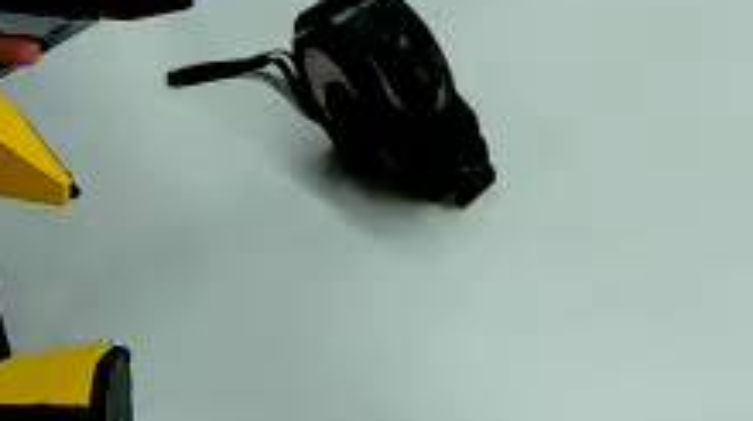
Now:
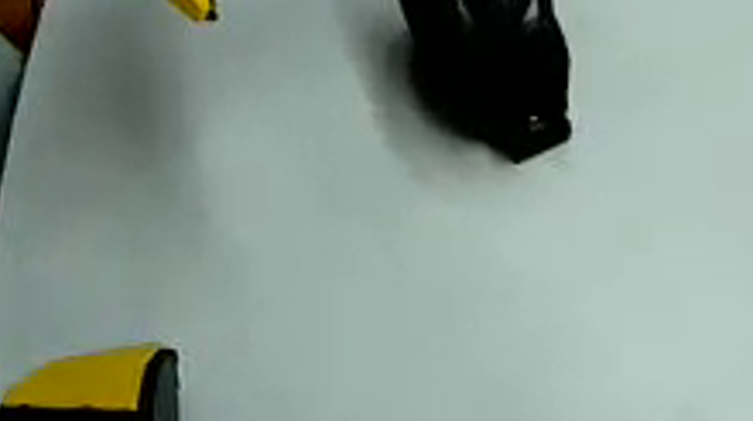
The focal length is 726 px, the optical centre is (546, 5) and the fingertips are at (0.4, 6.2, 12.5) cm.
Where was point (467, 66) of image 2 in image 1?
[404, 144]
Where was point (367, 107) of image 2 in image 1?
[324, 206]
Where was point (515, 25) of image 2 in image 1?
[432, 105]
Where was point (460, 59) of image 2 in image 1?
[398, 140]
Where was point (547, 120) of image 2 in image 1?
[476, 166]
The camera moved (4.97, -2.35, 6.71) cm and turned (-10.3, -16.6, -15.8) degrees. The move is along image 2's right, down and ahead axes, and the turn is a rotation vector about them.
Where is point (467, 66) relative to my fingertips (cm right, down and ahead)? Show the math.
In image 1: (404, 144)
Lens distortion: small
Corrected for the turn = (404, 144) rotated by (10.3, 16.6, 15.8) degrees = (601, -3)
Disparity in x = 601 - 467 = 134 px
Pixels from centre = 601 - 546 = 55 px
Depth = (focal length × move right - pixels from centre × move ahead) / disparity = (726 × 4.97 - 55 × 6.71) / 134 = (3608.22 - 369.05) / 134 = 3239.17 / 134 = 24.2 cm
Right of the camera = (x - centre x) × depth / focal length = (467 - 546) × 24.2 / 726 = -2.6 cm
Down from the camera = (y - centre y) × depth / focal length = (66 - 5) × 24.2 / 726 = 2.0 cm
From the fingertips = (right, down, depth) - fingertips = (-2.6, 2.0, 24.2) - (0.4, 6.2, 12.5) = (-3.0, -4.2, 11.7) cm
Between the fingers? no
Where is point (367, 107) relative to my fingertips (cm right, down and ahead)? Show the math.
In image 1: (324, 206)
Lens distortion: too large to triangulate
Estimated depth ≈ 27.6 cm
Right of the camera ≈ -7.0 cm
Down from the camera ≈ 4.0 cm
From the fingertips = (right, down, depth) - fingertips = (-7.0, 4.0, 27.6) - (0.4, 6.2, 12.5) = (-7.4, -2.2, 15.1) cm
Between the fingers? no
